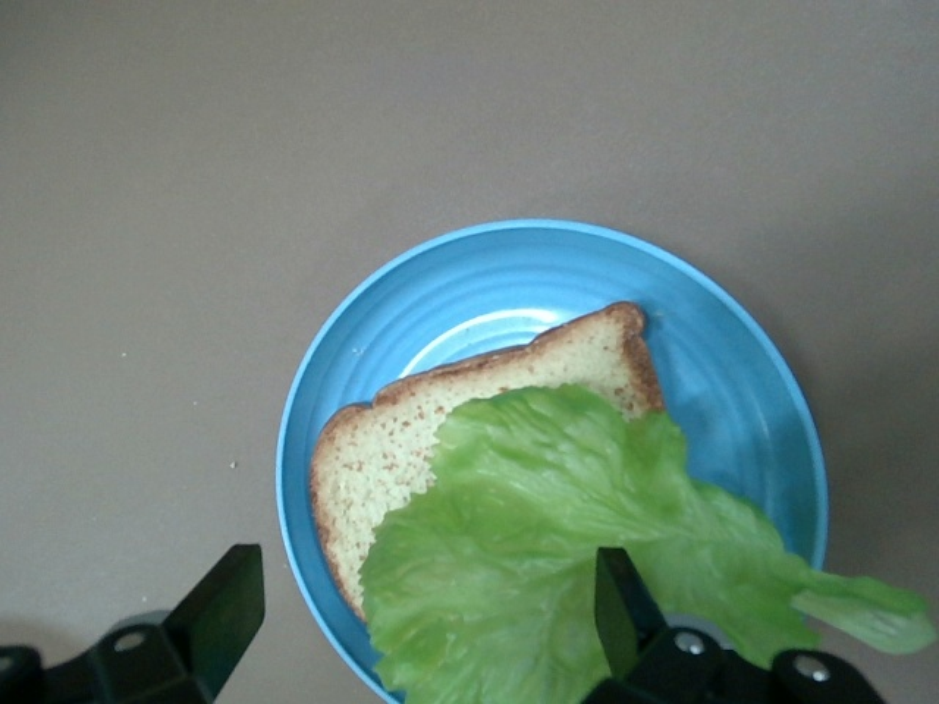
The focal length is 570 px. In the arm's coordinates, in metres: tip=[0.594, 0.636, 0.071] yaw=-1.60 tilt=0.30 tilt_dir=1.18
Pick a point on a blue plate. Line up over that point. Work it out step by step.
Blue plate: at (480, 286)
Going straight down, the gripper lands at: (435, 560)
Offset right in the image ≈ -0.003 m
Offset up in the image ≈ 0.086 m
Image right, in the arm's axes = (cos(yaw), sin(yaw)) = (cos(-1.60), sin(-1.60)) = (-0.029, -1.000)
Image up, in the arm's axes = (-sin(yaw), cos(yaw)) = (1.000, -0.029)
Move = offset right × image right + offset up × image up = -0.003 × (-0.029, -1.000) + 0.086 × (1.000, -0.029) = (0.086, 0.001) m
New position = tip + move = (0.594, 0.636) + (0.086, 0.001) = (0.680, 0.637) m
Length of the move = √(0.086² + 0.001²) = 0.086 m
Lined up before moving (within 0.02 m)? 0.086 ≥ 0.02, so no
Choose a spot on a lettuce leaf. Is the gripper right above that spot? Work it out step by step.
Lettuce leaf: at (477, 572)
Going straight down, the gripper lands at: (435, 560)
Offset right in the image ≈ 0.012 m
Offset up in the image ≈ -0.003 m
Image right, in the arm's axes = (cos(yaw), sin(yaw)) = (cos(-1.60), sin(-1.60)) = (-0.029, -1.000)
Image up, in the arm's axes = (-sin(yaw), cos(yaw)) = (1.000, -0.029)
Move = offset right × image right + offset up × image up = 0.012 × (-0.029, -1.000) + (-0.003) × (1.000, -0.029) = (-0.003, -0.012) m
New position = tip + move = (0.594, 0.636) + (-0.003, -0.012) = (0.591, 0.624) m
Length of the move = √((-0.003)² + (-0.012)²) = 0.012 m
Lined up (within 0.02 m)? 0.012 < 0.02, so yes
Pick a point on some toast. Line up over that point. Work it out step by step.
Toast: at (373, 451)
Going straight down, the gripper lands at: (435, 560)
Offset right in the image ≈ -0.043 m
Offset up in the image ≈ 0.023 m
Image right, in the arm's axes = (cos(yaw), sin(yaw)) = (cos(-1.60), sin(-1.60)) = (-0.029, -1.000)
Image up, in the arm's axes = (-sin(yaw), cos(yaw)) = (1.000, -0.029)
Move = offset right × image right + offset up × image up = -0.043 × (-0.029, -1.000) + 0.023 × (1.000, -0.029) = (0.024, 0.042) m
New position = tip + move = (0.594, 0.636) + (0.024, 0.042) = (0.618, 0.678) m
Length of the move = √(0.024² + 0.042²) = 0.048 m
Lined up before moving (within 0.02 m)? 0.048 ≥ 0.02, so no
